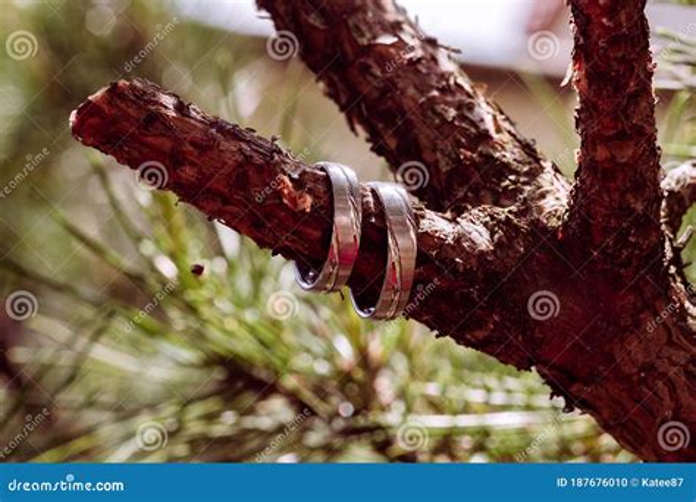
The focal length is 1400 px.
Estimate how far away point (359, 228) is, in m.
0.21
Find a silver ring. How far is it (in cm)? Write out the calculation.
Location: (394, 254)
Endpoints: (388, 317), (400, 187)
Size in pixels = √((400 − 388)² + (317 − 187)²) = 131 px
Real size ≈ 2.0 cm
Depth = focal length × real size ÷ size in pixels = 1400 × 2.0 ÷ 131 = 21.4 cm
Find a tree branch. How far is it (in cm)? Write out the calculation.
Location: (304, 207)
Endpoints: (84, 106), (529, 361)
Size in pixels = √((529 − 84)² + (361 − 106)²) = 513 px
Real size ≈ 7.7 cm
Depth = focal length × real size ÷ size in pixels = 1400 × 7.7 ÷ 513 = 21.0 cm
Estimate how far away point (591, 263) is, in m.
0.23
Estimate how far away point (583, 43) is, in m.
0.22
